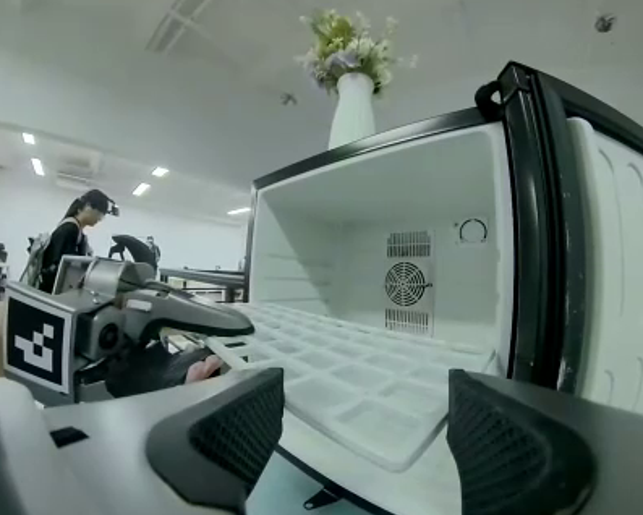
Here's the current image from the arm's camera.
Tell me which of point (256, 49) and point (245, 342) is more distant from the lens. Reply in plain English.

Comparing point (256, 49) with point (245, 342), the object at greater depth is point (256, 49).

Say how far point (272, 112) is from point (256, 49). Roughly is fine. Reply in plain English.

From point (272, 112) to point (256, 49) it is 82cm.

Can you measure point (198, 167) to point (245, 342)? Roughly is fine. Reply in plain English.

The distance separating point (198, 167) and point (245, 342) is roughly 315cm.

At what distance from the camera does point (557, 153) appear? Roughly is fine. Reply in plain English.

The distance from the camera to point (557, 153) comes out to 10cm.

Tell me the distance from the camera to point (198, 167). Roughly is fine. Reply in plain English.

From where the picture was taken, point (198, 167) is about 276cm away.

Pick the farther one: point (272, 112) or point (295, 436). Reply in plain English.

Between point (272, 112) and point (295, 436), the one lying at greater depth is point (272, 112).

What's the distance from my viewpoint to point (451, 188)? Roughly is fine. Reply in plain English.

Looking through the camera, point (451, 188) is about 27cm away.

